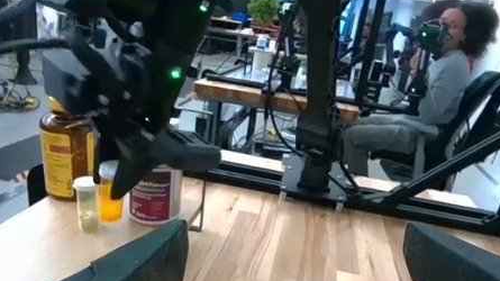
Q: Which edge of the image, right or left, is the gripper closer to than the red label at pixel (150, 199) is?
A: right
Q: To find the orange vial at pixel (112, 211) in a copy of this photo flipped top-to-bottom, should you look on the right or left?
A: left
